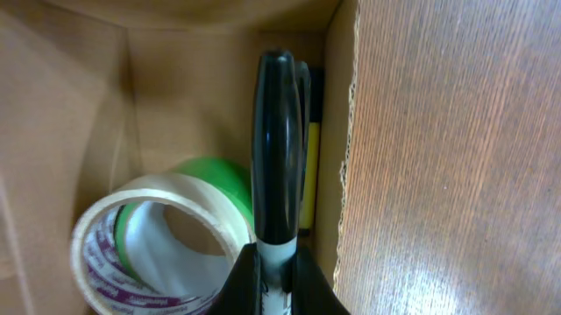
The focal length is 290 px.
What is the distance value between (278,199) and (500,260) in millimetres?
230

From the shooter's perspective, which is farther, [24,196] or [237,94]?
[237,94]

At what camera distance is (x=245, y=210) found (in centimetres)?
15.9

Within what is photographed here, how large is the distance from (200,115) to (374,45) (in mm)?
124

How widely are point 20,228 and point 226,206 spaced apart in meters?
0.089

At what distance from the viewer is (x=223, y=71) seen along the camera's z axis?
189mm

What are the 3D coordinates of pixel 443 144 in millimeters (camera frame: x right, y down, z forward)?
(112, -9, 195)

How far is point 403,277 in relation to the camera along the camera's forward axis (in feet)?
0.737

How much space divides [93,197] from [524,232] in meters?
0.296

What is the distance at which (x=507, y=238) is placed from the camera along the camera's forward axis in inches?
8.32

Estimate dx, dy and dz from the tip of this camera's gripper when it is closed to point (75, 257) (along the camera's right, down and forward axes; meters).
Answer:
(-0.105, 0.018, 0.050)

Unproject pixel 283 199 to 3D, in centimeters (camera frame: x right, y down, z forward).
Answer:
(0.1, 1.1, 7.6)

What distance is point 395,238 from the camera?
8.50 inches

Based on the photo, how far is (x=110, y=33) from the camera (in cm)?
17.2

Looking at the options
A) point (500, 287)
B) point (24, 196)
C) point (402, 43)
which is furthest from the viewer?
point (500, 287)

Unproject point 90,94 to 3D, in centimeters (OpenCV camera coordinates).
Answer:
(-10.8, -3.6, 15.9)

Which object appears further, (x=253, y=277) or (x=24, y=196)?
(x=24, y=196)

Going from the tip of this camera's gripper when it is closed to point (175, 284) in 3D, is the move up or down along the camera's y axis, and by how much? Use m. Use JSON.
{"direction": "down", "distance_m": 0.050}

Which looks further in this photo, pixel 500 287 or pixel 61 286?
pixel 500 287

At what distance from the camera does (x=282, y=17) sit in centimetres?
16.0

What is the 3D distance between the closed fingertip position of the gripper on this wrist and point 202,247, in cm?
14.7

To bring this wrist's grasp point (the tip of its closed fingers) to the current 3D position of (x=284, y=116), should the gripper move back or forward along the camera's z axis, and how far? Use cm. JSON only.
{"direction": "back", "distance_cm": 2.6}

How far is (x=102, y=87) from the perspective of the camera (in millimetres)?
168

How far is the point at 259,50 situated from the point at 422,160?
0.135 metres

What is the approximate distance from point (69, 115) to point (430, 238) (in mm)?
247

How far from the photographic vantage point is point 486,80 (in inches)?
7.20

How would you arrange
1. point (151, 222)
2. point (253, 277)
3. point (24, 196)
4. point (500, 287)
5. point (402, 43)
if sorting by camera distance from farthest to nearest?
point (500, 287), point (151, 222), point (402, 43), point (24, 196), point (253, 277)
